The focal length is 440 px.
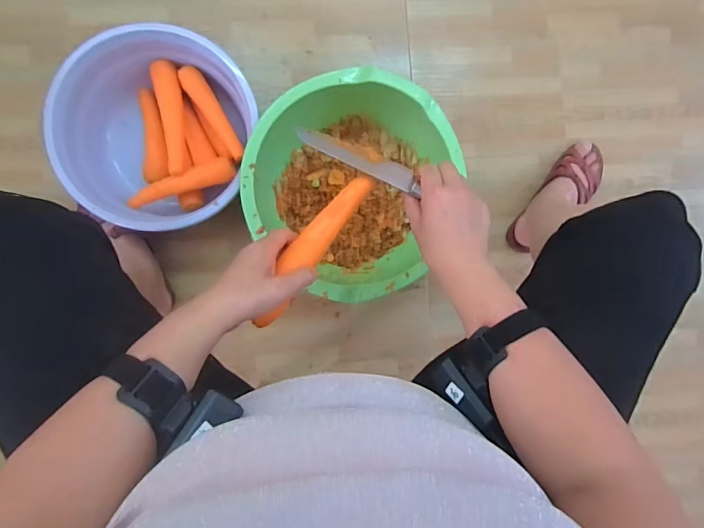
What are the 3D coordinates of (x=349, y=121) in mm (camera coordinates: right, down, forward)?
(-3, -244, 749)

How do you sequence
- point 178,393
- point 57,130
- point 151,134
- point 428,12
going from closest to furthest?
point 178,393 < point 57,130 < point 151,134 < point 428,12

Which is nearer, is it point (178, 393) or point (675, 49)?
point (178, 393)

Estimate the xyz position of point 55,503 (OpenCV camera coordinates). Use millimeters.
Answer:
(-184, 149, 275)

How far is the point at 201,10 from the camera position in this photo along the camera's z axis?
2.556 feet

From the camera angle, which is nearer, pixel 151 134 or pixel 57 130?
pixel 57 130

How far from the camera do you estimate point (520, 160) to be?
0.821 metres

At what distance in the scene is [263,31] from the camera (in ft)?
2.573

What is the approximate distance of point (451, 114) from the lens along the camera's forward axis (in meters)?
0.806

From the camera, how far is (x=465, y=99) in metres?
0.807

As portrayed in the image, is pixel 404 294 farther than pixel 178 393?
Yes

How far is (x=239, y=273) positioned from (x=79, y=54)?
1.589 feet

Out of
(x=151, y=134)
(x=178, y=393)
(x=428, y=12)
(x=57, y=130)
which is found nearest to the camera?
(x=178, y=393)

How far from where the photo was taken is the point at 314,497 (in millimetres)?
218

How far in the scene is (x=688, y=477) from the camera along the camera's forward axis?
826mm

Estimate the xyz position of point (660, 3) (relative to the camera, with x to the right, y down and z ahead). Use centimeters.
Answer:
(59.8, -50.4, 83.7)

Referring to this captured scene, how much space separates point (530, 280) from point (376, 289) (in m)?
0.244

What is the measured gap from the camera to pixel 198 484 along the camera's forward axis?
24.5 centimetres

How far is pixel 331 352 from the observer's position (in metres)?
0.779

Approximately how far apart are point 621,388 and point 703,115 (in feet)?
2.446

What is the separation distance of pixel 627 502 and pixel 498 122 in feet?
2.241

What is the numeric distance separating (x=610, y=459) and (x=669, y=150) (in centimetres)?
79.4

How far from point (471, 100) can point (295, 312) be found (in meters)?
0.505
